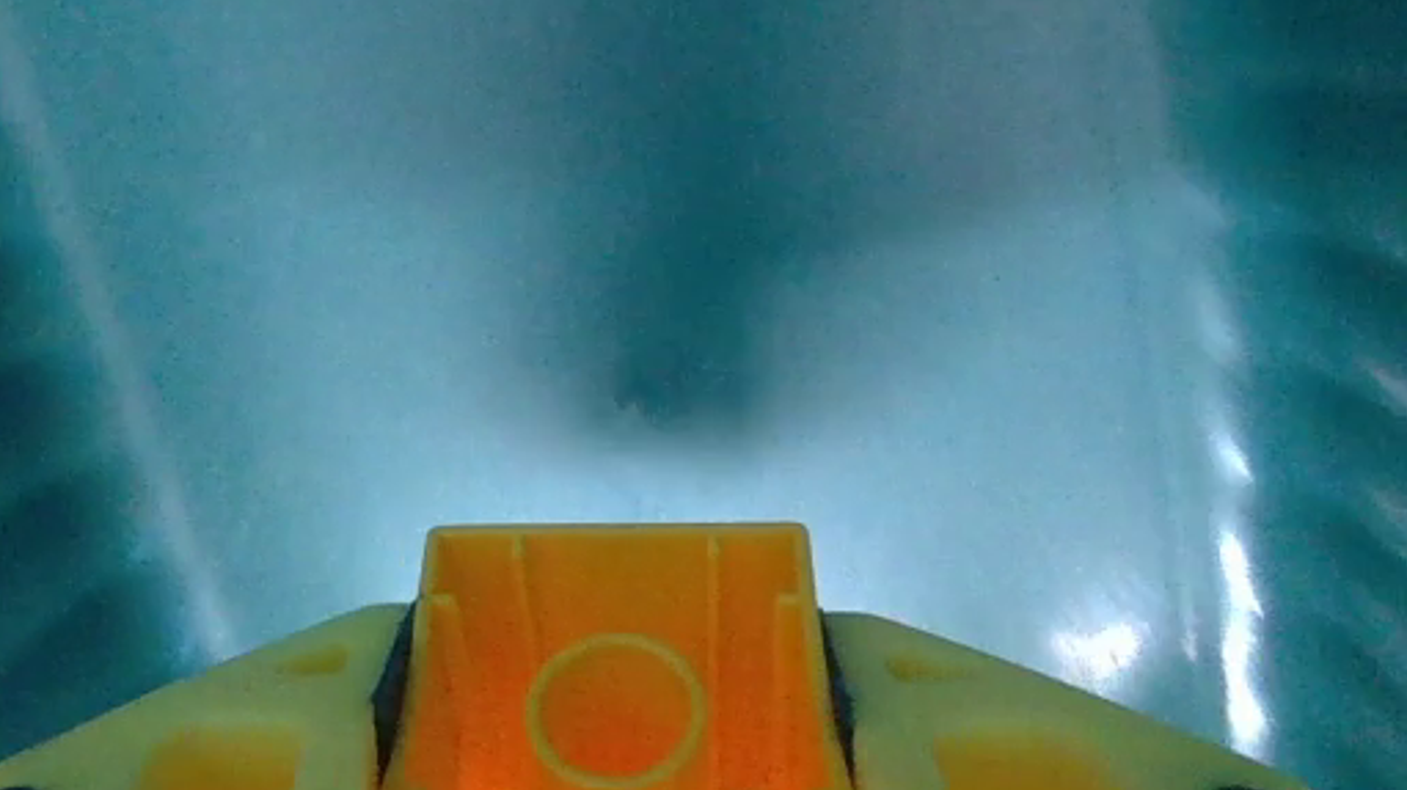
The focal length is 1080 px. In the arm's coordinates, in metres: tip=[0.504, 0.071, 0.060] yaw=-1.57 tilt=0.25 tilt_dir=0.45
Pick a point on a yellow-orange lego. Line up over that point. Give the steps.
Yellow-orange lego: pixel (609, 714)
Spot straight below the gripper: (623, 670)
Error right in the image ≈ 0.000 m
Error up in the image ≈ 0.003 m
Image right, in the arm's axes = (cos(yaw), sin(yaw)) = (cos(-1.57), sin(-1.57)) = (0.001, -1.000)
Image up, in the arm's axes = (-sin(yaw), cos(yaw)) = (1.000, 0.001)
Move = error right × image right + error up × image up = 0.000 × (0.001, -1.000) + 0.003 × (1.000, 0.001) = (0.003, 0.000) m
Goal = tip + move = (0.504, 0.071) + (0.003, 0.000) = (0.507, 0.071) m
Distance to move = √(0.003² + 0.000²) = 0.003 m
Already lined up (within 0.02 m)? 0.003 < 0.02, so yes
